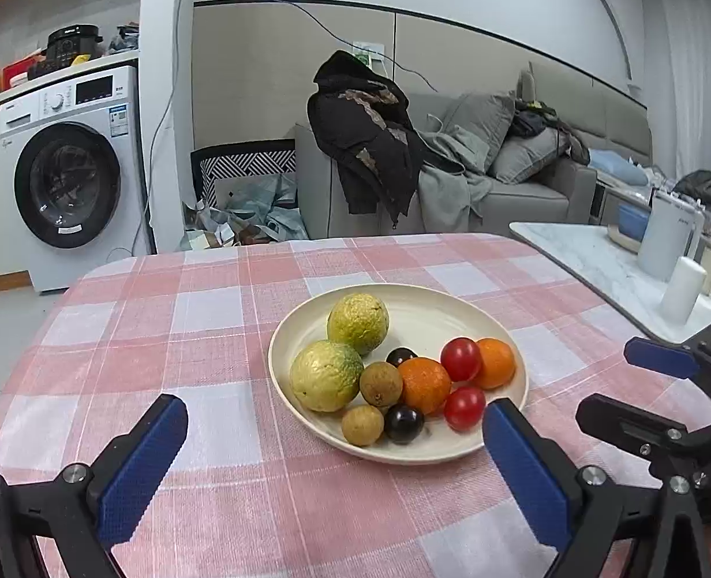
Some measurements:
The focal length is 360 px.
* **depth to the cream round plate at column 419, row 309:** 35.2 cm
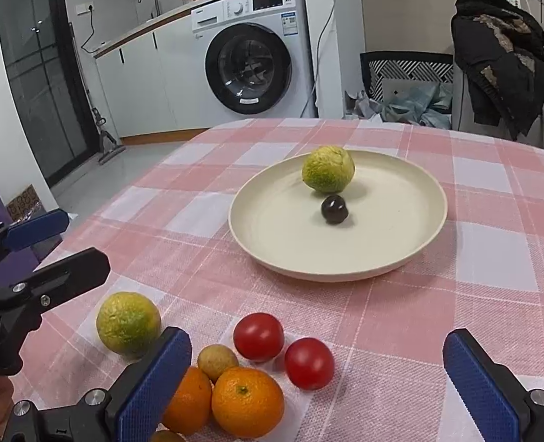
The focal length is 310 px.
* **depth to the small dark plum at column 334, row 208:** 27.8 cm
